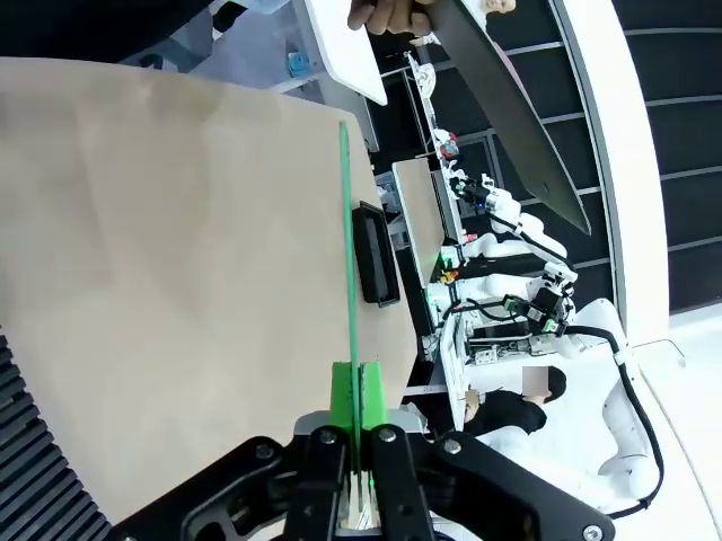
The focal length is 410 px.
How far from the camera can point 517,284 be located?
1.99m

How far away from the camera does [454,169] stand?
4175 millimetres

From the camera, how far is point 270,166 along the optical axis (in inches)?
18.90

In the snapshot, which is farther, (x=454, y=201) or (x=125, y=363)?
(x=454, y=201)

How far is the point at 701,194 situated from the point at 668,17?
202.1cm

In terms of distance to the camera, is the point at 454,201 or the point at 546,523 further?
the point at 454,201

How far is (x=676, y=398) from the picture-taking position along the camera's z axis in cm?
290.8

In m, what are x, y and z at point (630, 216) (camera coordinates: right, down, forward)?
(2.948, -0.653, 3.776)

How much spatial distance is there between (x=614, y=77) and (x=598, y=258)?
2112 millimetres

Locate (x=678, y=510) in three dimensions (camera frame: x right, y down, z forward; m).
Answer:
(2.115, 1.554, 1.783)

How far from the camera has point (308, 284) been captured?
51.9 cm

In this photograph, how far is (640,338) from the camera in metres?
4.13

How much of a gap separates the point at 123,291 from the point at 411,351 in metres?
0.75

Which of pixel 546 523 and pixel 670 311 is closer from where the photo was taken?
pixel 546 523

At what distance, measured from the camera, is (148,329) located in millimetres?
267

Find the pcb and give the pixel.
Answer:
[350,248]

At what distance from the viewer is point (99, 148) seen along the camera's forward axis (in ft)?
0.80

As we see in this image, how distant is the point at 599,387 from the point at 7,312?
14.847ft
